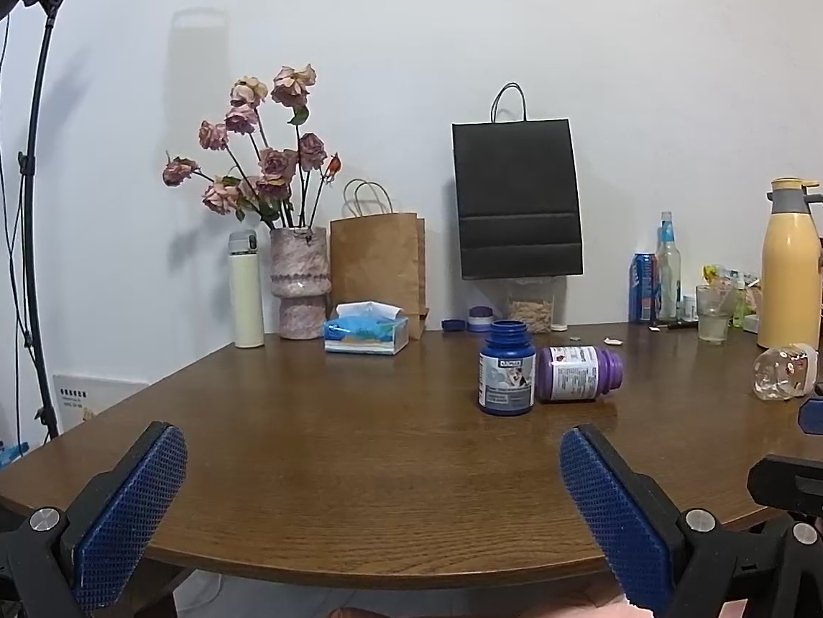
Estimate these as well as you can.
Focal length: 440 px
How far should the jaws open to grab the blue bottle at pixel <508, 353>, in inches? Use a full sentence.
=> The width across the blue bottle at pixel <508, 353> works out to 2.4in.
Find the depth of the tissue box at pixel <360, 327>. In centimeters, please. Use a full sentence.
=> The tissue box at pixel <360, 327> appears at a camera distance of 78.5cm.
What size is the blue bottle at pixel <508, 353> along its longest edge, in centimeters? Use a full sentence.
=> Tip to tip, the blue bottle at pixel <508, 353> measures about 10.5cm.
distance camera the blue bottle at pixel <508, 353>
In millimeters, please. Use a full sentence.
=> From where the picture was taken, the blue bottle at pixel <508, 353> is about 457mm away.
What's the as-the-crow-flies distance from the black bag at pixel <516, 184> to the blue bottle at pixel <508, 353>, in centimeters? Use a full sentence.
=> The distance of the black bag at pixel <516, 184> from the blue bottle at pixel <508, 353> is about 50.2cm.
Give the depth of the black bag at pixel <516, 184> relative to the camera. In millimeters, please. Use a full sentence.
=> The black bag at pixel <516, 184> has a depth from the camera of 842mm.
